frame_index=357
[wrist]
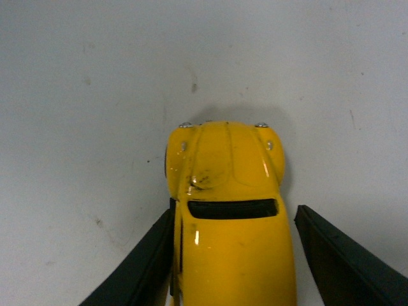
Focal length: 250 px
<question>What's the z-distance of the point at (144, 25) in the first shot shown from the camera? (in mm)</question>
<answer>133 mm</answer>
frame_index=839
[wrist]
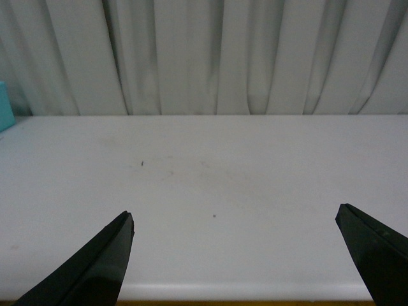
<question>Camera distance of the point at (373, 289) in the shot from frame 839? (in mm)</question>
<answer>83 mm</answer>
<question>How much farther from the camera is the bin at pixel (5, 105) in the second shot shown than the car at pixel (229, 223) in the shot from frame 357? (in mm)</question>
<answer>559 mm</answer>
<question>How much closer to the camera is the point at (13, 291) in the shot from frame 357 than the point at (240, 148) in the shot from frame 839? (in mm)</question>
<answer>466 mm</answer>
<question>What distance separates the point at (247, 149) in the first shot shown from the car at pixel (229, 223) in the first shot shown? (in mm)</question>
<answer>28 mm</answer>
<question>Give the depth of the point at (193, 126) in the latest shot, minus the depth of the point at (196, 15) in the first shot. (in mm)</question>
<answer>530 mm</answer>
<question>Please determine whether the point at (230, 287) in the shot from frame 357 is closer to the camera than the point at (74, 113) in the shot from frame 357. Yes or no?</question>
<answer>yes</answer>
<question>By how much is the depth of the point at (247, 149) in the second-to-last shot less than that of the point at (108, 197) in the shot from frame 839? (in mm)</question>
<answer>331 mm</answer>
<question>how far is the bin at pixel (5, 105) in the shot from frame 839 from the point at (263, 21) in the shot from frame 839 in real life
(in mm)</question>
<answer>667 mm</answer>
